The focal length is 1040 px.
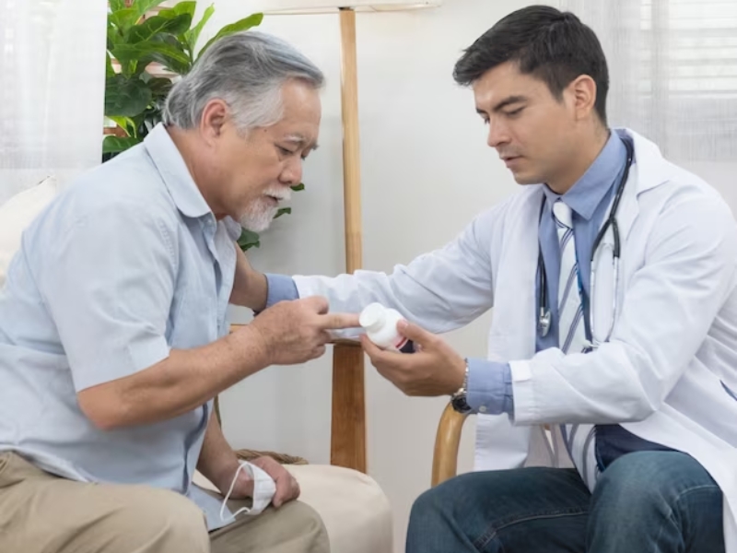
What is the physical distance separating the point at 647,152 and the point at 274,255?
1308 mm

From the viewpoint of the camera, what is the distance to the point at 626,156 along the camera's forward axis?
6.10ft

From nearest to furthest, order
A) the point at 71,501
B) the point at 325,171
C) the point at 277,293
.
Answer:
1. the point at 71,501
2. the point at 277,293
3. the point at 325,171

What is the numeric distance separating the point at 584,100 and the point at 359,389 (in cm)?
71

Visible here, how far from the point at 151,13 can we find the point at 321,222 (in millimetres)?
755

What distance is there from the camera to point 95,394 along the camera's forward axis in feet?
4.57

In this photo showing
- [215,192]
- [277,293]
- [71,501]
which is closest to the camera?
[71,501]

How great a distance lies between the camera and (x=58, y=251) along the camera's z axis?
142 cm

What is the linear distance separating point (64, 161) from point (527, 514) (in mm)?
1456

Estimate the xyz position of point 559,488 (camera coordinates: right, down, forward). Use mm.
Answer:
(328, 363, 1786)

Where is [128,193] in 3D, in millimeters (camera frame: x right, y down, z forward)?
(-339, -118, 1471)

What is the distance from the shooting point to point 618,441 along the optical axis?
5.63 ft

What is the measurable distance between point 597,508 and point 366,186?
1461 mm

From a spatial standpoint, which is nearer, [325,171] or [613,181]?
[613,181]

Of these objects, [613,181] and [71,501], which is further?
[613,181]

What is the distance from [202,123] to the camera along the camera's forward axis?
1.61m

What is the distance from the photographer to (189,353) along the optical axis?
57.0 inches

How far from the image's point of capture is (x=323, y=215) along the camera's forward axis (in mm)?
2863

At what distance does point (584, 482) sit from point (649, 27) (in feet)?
3.97

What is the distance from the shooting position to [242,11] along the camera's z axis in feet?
9.46

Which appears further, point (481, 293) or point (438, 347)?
point (481, 293)

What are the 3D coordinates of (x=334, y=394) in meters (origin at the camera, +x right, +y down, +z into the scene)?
(-0.07, 0.23, 2.07)

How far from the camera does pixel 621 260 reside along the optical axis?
5.71 ft
